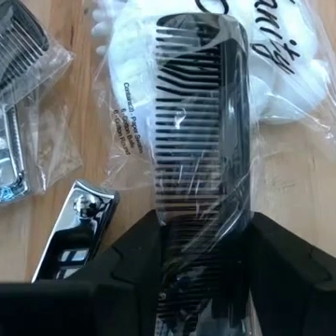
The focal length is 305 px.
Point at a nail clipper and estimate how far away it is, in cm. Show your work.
Location: (73, 234)
Edge pixels: (54, 227), (98, 247)
Size in the image = sqrt((98 - 54)^2 + (247 - 227)^2) = 48 px
Actual size ≈ 1.5 cm
Depth = focal length * actual size / size in the image = 305 * 1.5 / 48 = 9.5 cm
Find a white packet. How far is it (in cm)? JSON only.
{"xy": [285, 65], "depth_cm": 10.1}
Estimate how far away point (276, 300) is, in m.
0.073
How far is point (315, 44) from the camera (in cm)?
10.5
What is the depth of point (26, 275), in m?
0.102
